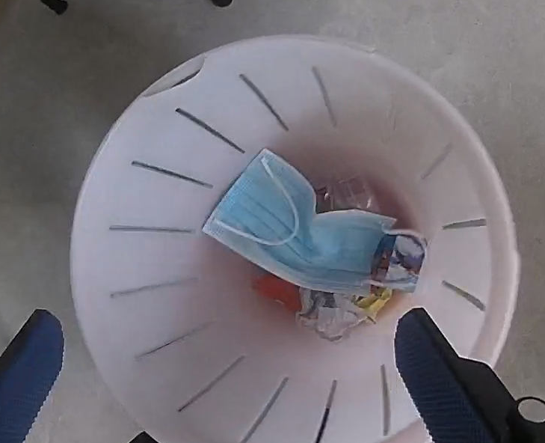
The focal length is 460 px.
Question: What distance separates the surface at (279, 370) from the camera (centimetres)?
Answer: About 35 centimetres.

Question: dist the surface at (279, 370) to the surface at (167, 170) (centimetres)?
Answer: About 17 centimetres.

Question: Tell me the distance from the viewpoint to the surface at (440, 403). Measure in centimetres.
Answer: About 10 centimetres.

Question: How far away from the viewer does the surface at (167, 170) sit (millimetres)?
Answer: About 311 millimetres.

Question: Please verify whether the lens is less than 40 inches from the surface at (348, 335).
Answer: Yes.

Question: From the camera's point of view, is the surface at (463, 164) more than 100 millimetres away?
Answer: Yes.

